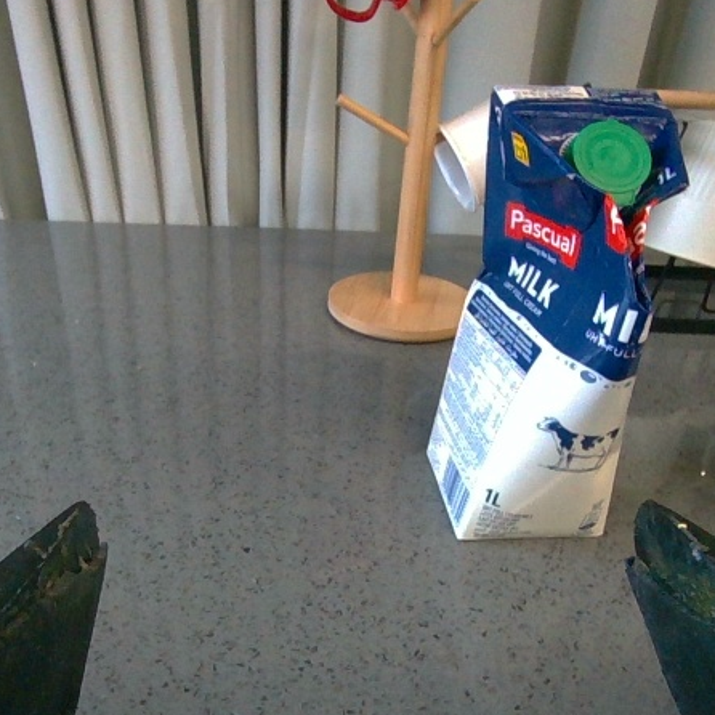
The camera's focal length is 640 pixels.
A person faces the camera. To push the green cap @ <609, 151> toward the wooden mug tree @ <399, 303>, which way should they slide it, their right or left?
Right.
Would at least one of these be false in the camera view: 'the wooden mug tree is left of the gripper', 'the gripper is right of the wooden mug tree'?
Yes.
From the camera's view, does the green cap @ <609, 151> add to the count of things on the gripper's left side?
No.
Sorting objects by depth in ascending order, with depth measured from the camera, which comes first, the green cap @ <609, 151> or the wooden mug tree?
The green cap.
